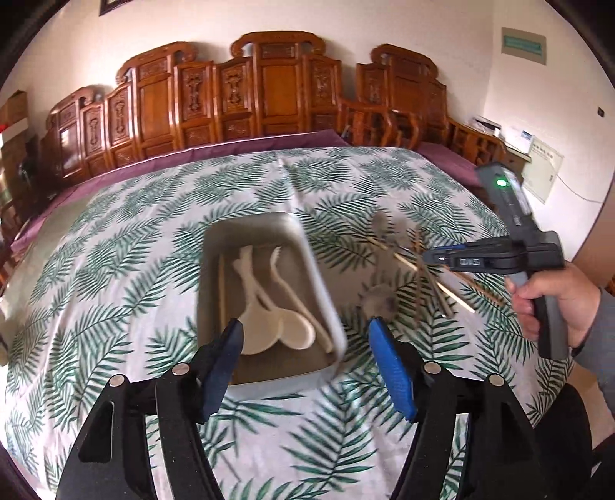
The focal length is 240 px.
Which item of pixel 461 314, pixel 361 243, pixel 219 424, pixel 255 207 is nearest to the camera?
pixel 219 424

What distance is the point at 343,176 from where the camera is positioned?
515 mm

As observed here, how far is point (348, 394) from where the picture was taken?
19.4cm

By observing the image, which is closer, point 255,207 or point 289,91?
point 255,207

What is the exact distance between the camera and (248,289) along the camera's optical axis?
10.33 inches

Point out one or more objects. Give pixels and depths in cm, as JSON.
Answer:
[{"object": "grey metal tray", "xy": [209, 276], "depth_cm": 25.0}, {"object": "fork", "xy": [294, 295], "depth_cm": 26.1}]

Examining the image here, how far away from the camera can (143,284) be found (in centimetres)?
27.5

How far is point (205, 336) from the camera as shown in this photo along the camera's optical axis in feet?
0.627

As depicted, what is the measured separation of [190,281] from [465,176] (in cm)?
117.1

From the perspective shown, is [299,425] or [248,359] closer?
[299,425]

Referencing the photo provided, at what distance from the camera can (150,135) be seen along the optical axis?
37.96 inches

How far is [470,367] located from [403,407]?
0.696ft

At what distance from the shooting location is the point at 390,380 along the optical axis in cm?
8.7

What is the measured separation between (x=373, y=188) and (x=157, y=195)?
1.614ft

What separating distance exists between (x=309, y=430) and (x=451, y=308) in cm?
22.5

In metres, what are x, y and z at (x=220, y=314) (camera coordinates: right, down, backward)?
(-0.096, 0.058, -0.245)

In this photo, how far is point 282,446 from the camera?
157 mm

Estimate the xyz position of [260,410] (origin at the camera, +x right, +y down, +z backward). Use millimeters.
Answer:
(-43, 134, -180)
